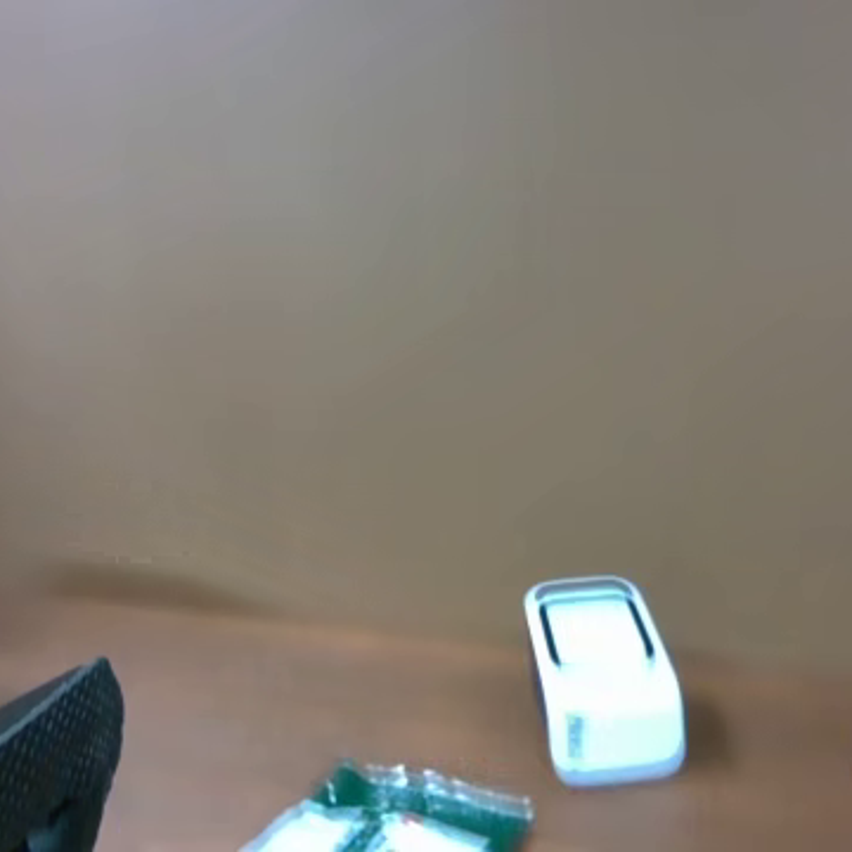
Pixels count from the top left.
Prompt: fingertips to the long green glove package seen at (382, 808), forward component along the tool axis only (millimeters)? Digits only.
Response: 256

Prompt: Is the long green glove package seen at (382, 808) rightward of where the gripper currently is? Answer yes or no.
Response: No

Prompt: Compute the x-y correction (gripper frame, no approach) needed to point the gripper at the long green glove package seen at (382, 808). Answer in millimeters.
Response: 69 left, 338 down

